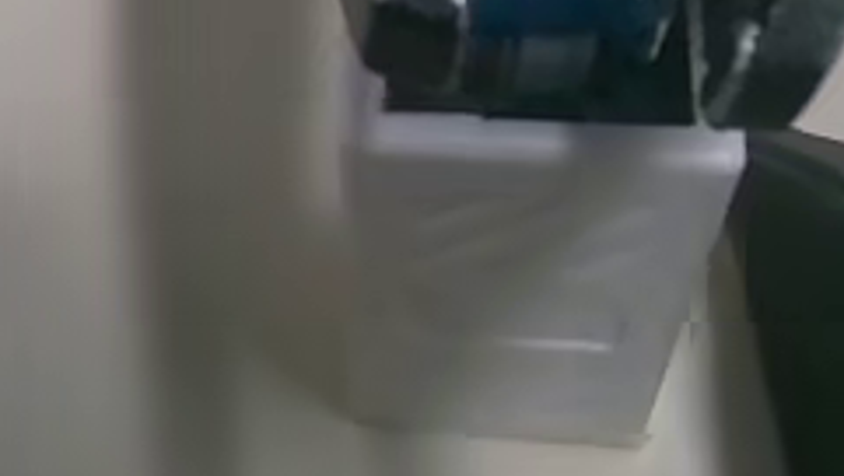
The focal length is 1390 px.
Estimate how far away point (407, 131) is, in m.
0.075
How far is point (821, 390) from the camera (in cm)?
8.8
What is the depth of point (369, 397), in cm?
9.3
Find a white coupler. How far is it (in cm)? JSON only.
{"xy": [530, 271], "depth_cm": 8.1}
